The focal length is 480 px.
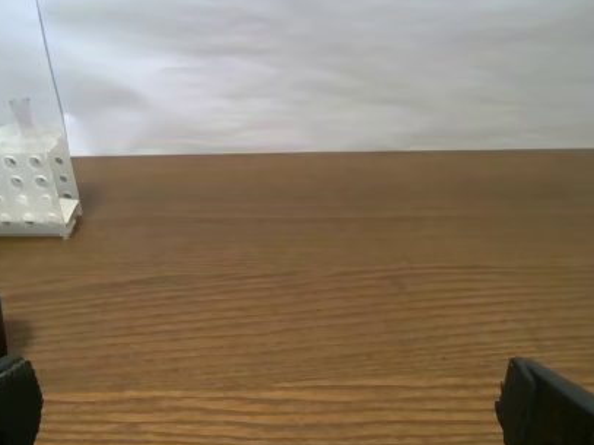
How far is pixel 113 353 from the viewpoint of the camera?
32.6 centimetres

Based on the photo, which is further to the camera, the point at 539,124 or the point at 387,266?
the point at 539,124

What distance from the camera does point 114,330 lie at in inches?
13.62

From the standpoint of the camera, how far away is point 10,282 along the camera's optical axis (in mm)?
389

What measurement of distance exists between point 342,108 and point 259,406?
0.425m

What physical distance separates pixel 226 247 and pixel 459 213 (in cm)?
25.1

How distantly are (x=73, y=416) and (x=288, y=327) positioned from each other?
157mm

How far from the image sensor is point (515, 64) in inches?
24.13

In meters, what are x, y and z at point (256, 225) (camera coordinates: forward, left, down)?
(0.484, 0.042, 0.003)

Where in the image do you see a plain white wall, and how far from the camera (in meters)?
(388,60), 0.594 meters

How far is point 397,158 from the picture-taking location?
643 mm

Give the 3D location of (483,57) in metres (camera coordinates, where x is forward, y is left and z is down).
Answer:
(0.604, -0.227, -0.201)

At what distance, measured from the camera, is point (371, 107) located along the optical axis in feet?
2.046

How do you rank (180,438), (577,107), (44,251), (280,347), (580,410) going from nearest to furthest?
(580,410), (180,438), (280,347), (44,251), (577,107)

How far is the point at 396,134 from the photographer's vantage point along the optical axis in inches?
25.44

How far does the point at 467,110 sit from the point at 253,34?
11.49 inches

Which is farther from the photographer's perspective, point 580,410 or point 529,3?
point 529,3

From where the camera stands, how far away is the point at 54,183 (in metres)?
0.436
